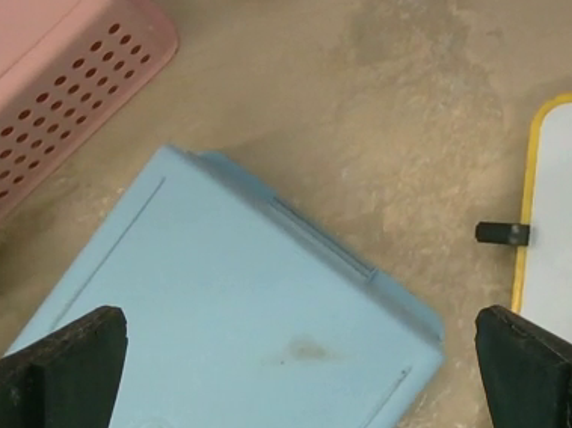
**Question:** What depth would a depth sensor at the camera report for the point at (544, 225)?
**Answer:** 35 centimeters

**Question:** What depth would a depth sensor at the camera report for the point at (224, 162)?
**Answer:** 40 centimeters

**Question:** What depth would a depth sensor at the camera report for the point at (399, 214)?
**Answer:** 39 centimeters

